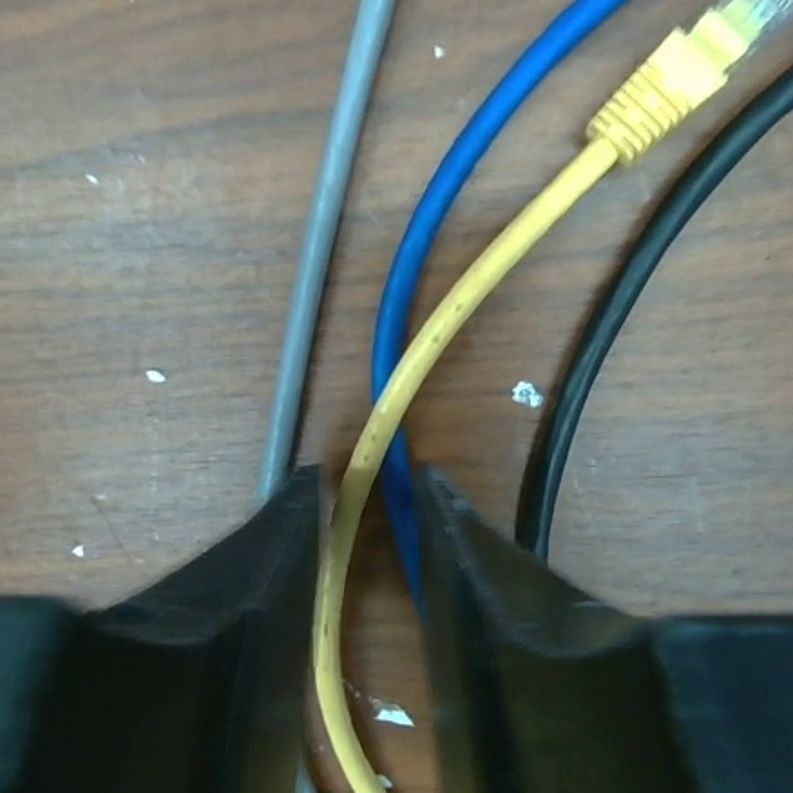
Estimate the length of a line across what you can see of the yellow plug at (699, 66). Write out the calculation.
Physical size ≈ 1.3 cm
Endpoints: (669, 36), (722, 88)
Size in pixels = √((722 - 669)² + (88 - 36)²) = 74 px
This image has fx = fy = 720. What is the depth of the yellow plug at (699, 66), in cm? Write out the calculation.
Depth = focal length × physical size / size in pixels = 720 × 1.3 / 74 = 12.6 cm
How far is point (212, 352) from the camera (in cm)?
15.6
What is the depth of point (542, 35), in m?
0.13
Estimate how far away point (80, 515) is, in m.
0.17
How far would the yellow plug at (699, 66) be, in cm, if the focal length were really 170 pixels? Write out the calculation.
Depth = focal length × physical size / size in pixels = 170 × 1.3 / 74 = 3.0 cm
